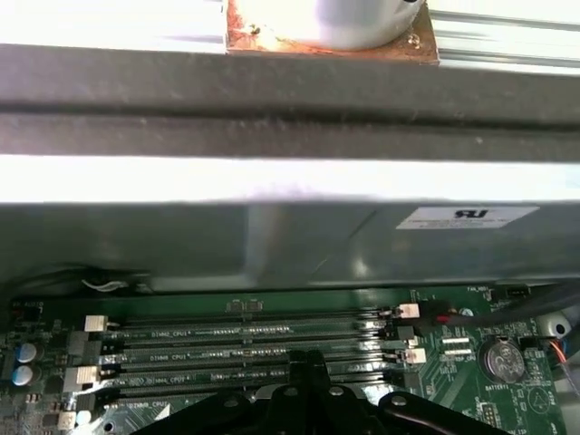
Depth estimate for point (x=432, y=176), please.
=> 0.043 m
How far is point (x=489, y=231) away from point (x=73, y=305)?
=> 0.178 m
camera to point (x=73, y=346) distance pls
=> 0.157 m
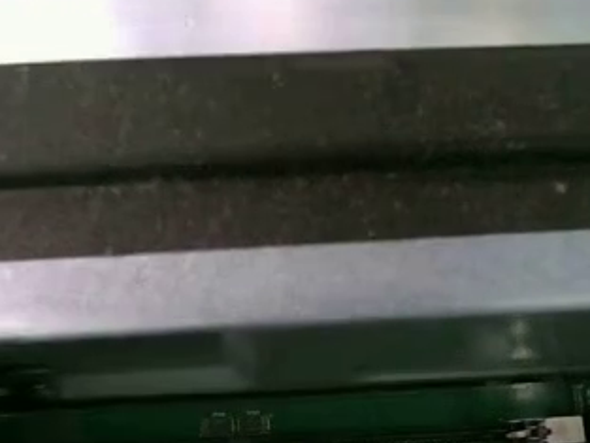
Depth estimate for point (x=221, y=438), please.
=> 0.185 m
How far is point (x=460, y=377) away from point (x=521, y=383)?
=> 0.015 m
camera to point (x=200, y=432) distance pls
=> 0.186 m
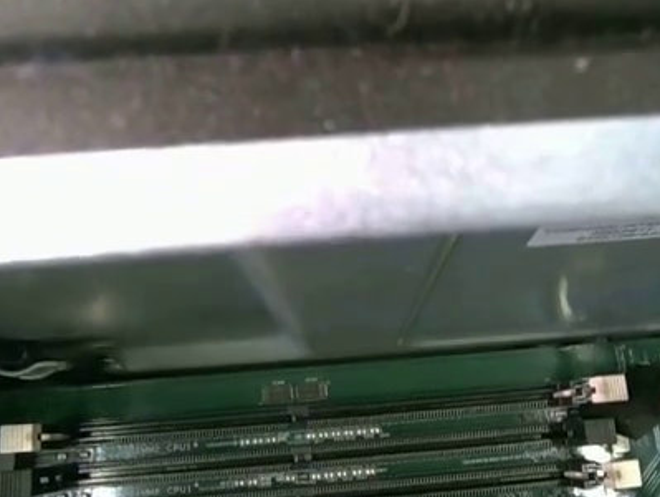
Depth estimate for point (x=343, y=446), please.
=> 0.169 m
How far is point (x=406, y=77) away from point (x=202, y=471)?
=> 0.156 m
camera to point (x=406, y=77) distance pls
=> 0.033 m
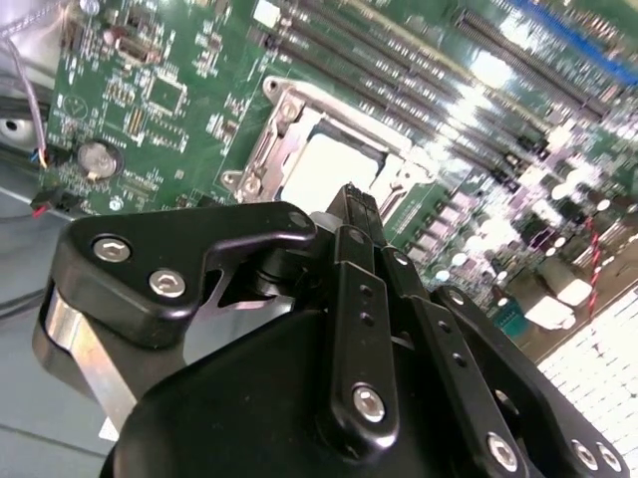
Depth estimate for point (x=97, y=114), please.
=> 0.201 m
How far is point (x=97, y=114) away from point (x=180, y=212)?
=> 0.146 m
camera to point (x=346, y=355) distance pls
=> 0.072 m
